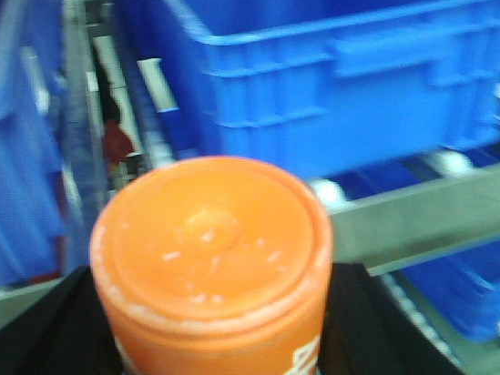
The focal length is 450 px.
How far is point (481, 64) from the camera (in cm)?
40.9
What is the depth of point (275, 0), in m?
0.740
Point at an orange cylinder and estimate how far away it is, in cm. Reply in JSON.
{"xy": [211, 240], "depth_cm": 8.6}
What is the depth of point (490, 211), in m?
0.433
